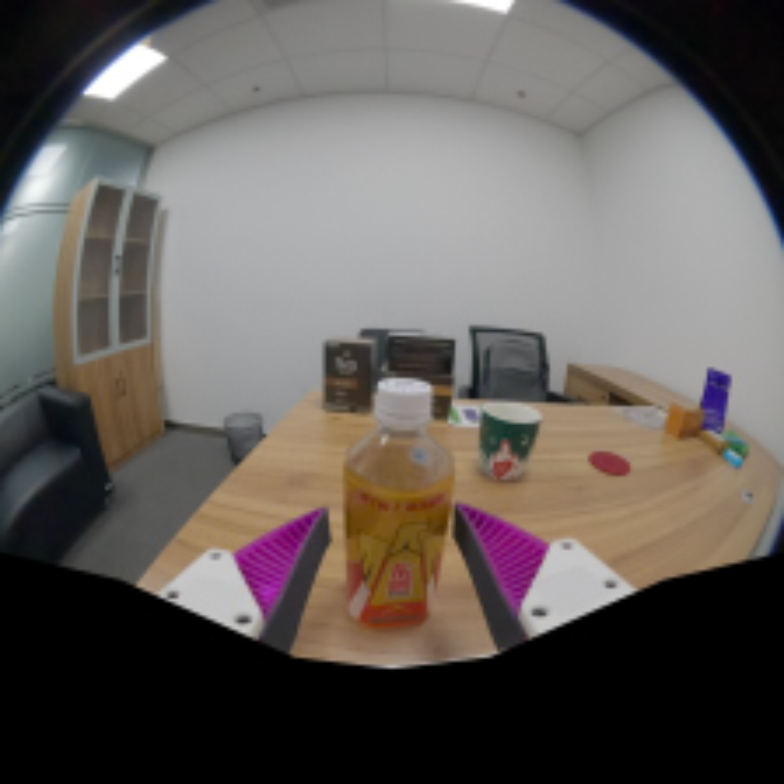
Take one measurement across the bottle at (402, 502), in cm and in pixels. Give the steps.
True size: about 5.9 cm
Edges: (344, 502), (453, 502)
Apparent size = 453 - 344 = 109 px
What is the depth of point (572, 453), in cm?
48.2
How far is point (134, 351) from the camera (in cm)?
148.2
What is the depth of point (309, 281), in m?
1.693
